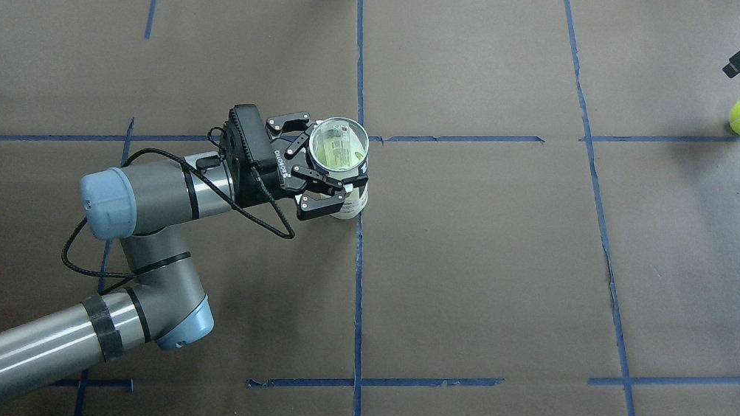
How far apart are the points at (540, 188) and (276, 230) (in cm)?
44.1
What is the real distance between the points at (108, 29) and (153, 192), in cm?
58.5
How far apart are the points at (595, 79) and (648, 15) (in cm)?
18.7
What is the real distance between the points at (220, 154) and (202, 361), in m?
0.350
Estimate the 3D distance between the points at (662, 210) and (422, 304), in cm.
43.3
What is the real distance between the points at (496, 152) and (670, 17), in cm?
46.0
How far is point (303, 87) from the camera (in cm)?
93.5
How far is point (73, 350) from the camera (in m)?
0.577
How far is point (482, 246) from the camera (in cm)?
82.8
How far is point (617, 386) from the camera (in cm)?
75.8
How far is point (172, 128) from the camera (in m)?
0.897
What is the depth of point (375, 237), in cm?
83.2
